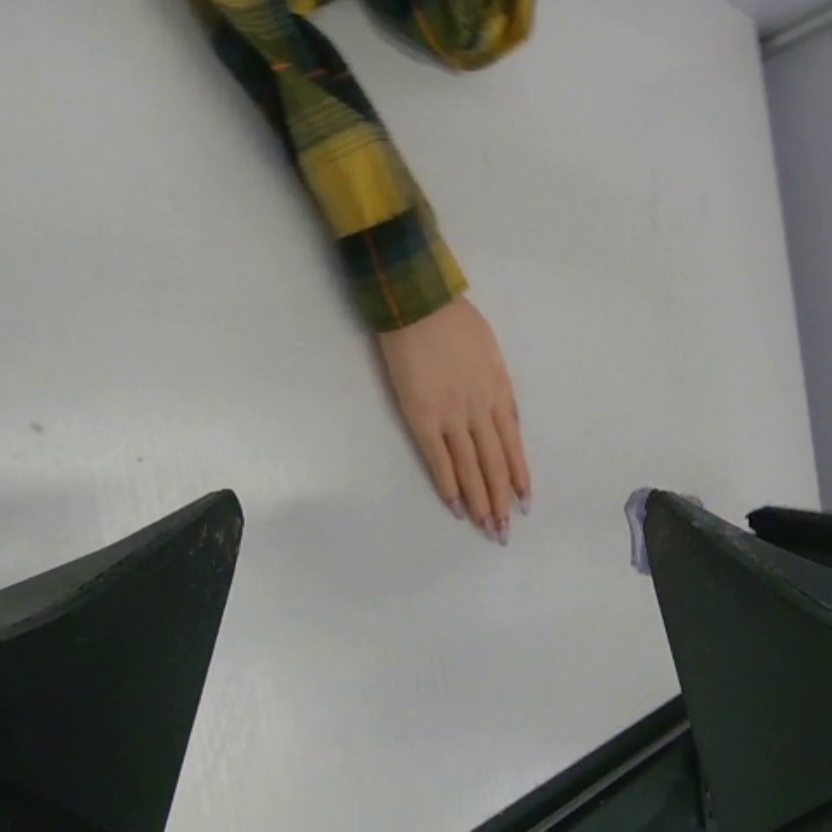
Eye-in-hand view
remaining gripper advance to the yellow-and-black plaid sleeve at 403,269	0.217 metres.
the yellow-and-black plaid sleeve at 403,269 side relative to gripper (left/right)	Left.
